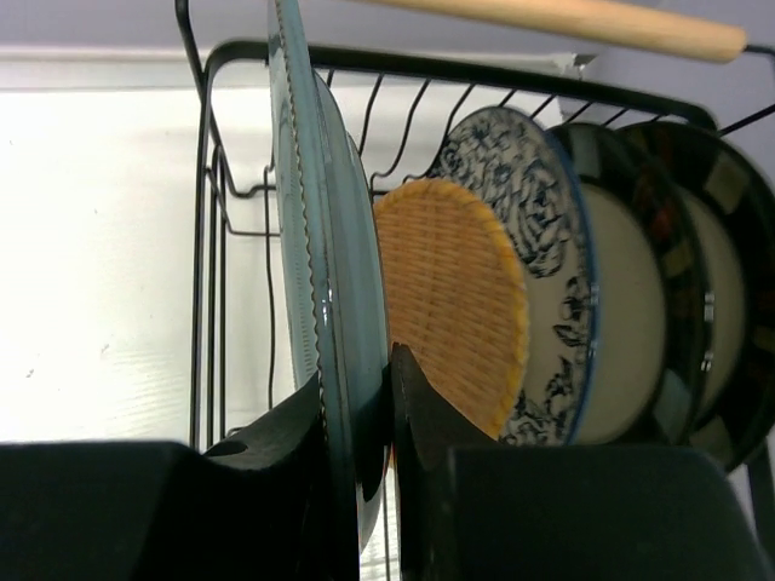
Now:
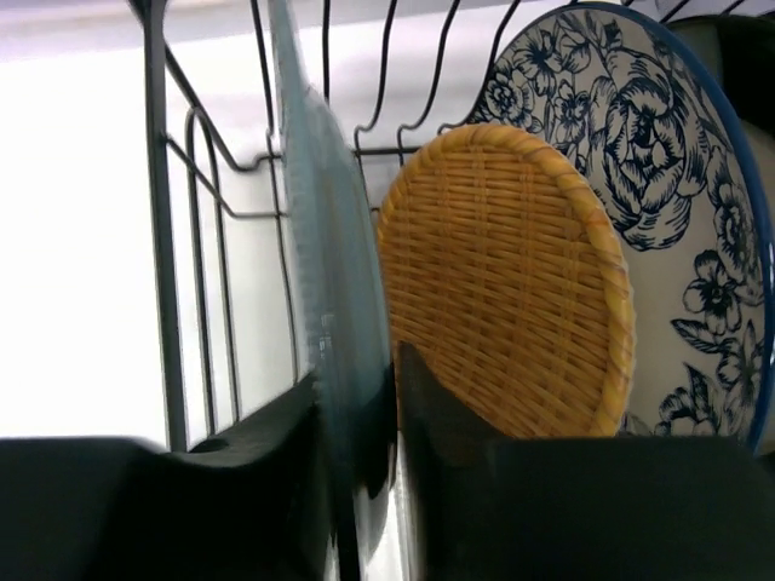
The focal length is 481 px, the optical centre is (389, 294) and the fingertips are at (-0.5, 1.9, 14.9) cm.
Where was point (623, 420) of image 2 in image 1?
[518, 397]
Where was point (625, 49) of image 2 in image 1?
[530, 139]
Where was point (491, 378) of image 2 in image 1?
[429, 375]
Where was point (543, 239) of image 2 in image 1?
[472, 267]
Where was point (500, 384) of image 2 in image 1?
[436, 379]
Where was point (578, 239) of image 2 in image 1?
[495, 267]
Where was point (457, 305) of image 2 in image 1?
[407, 317]
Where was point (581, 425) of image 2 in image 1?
[490, 404]
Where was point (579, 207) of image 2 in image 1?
[497, 245]
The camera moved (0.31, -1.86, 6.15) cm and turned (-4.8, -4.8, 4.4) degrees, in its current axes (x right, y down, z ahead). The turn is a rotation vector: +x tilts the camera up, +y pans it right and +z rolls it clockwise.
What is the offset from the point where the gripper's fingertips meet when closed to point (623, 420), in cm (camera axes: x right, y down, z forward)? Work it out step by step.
Match in image 1: (518, 397)
Lens distortion: small
With the camera's turn undone = (518, 397) rotated by (4.8, 4.8, -4.4) degrees = (566, 346)
Disparity in y = 346 − 420 = -74 px
Pixels from centre = 346 − 294 = 52 px
Depth = (focal length × move down − pixels from centre × move ahead) / disparity = (481 × (-1.86) − 52 × 6.15) / (-74) = (-894.66 − 319.8) / (-74) = -1214.46 / (-74) = 16.4 cm
Right of the camera = (x − centre x) × depth / focal length = (623 − 389) × 16.4 / 481 = 8.0 cm
Down from the camera = (y − centre y) × depth / focal length = (420 − 294) × 16.4 / 481 = 4.3 cm
Offset = (right, down, depth) − fingertips = (8.0, 4.3, 16.4) − (-0.5, 1.9, 14.9) = (8.5, 2.4, 1.5) cm
Between the fingers? no
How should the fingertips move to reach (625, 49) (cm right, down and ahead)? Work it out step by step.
Match in image 1: (530, 139)
Lens distortion: small
With the camera's turn undone = (530, 139) rotated by (4.8, 4.8, -4.4) degrees = (566, 75)
Disparity in x = 566 − 625 = -59 px
Pixels from centre = 566 − 389 = 177 px
Depth = (focal length × move right − pixels from centre × move ahead) / disparity = (481 × 0.31 − 177 × 6.15) / (-59) = (149.11 − 1088.55) / (-59) = -939.44 / (-59) = 15.9 cm
Right of the camera = (x − centre x) × depth / focal length = (625 − 389) × 15.9 / 481 = 7.8 cm
Down from the camera = (y − centre y) × depth / focal length = (49 − 294) × 15.9 / 481 = -8.1 cm
Offset = (right, down, depth) − fingertips = (7.8, -8.1, 15.9) − (-0.5, 1.9, 14.9) = (8.3, -10.0, 1.0) cm
Between the fingers? no
